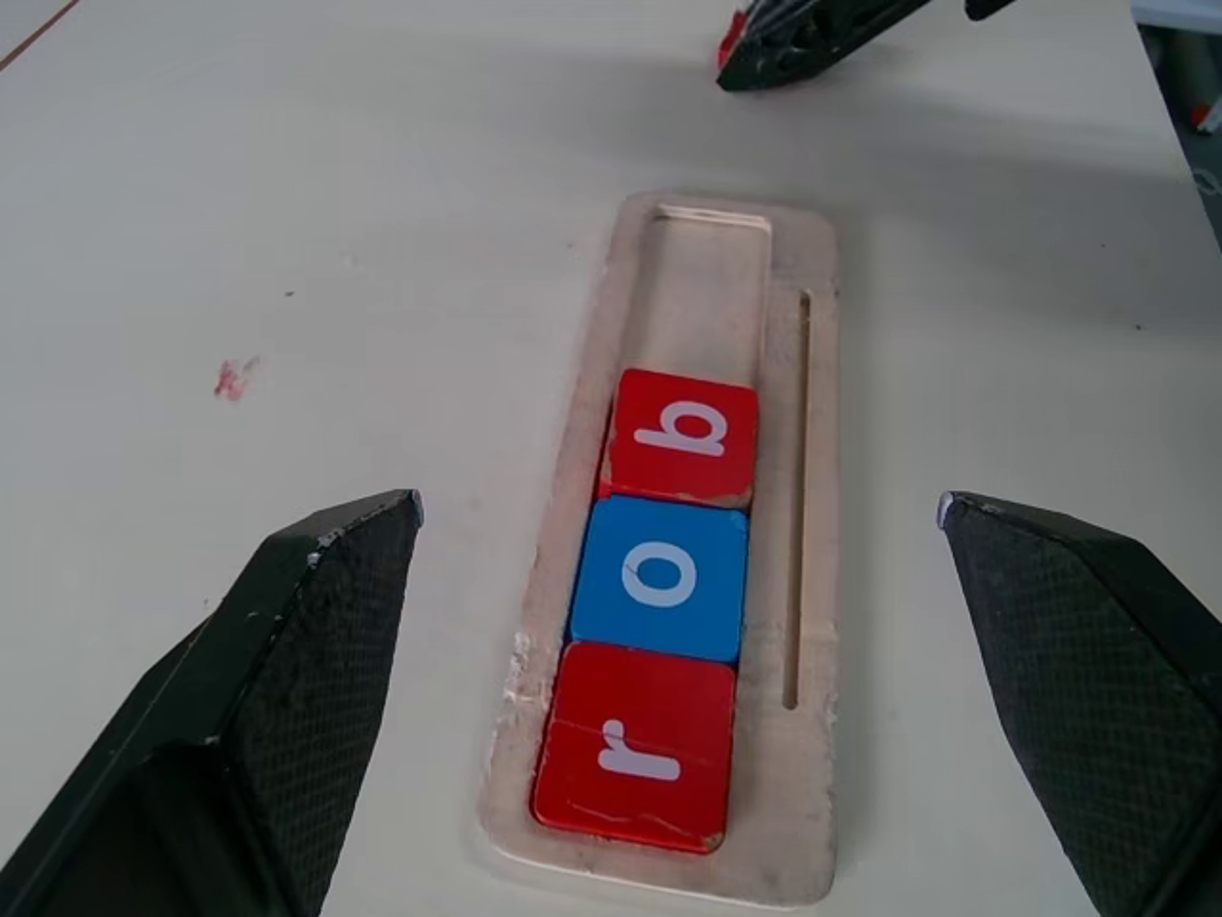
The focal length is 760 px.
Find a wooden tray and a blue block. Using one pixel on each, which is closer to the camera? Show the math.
Wooden tray: at (715, 287), depth ≈ 19.4 cm
Blue block: at (663, 564), depth ≈ 14.1 cm
Comparison: 14.1 < 19.4
Closer: blue block
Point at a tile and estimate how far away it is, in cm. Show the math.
Location: (634, 763)
Edge pixels: (624, 838), (656, 654)
Apparent span = sqrt((656 - 624)^2 + (838 - 654)^2) = 187 px
Actual span ≈ 3.0 cm
Depth = focal length * actual span / apparent span = 760 * 3.0 / 187 = 12.2 cm
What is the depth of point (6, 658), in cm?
14.0
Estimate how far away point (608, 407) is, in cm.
16.6
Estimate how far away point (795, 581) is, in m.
0.146
